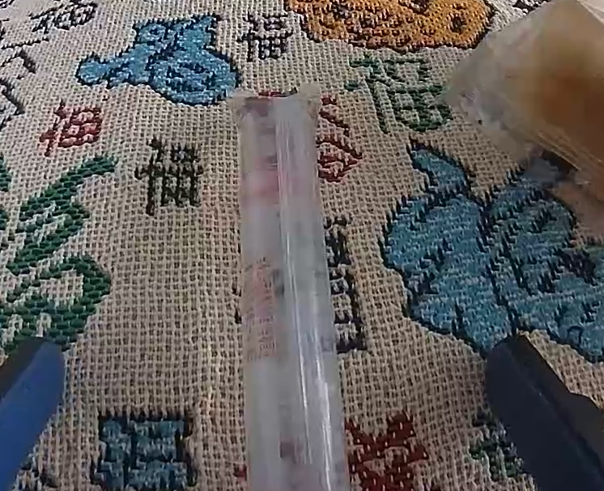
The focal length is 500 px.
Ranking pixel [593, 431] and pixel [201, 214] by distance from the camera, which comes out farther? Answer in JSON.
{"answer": "pixel [201, 214]"}

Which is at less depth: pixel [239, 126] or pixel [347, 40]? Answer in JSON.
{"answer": "pixel [239, 126]"}

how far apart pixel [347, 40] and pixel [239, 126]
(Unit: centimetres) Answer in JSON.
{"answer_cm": 5.9}

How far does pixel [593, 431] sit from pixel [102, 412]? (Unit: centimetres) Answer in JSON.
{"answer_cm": 10.0}

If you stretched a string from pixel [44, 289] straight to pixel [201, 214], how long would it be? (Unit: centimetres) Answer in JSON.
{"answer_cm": 4.7}

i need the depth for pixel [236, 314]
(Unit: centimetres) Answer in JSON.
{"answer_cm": 11.8}

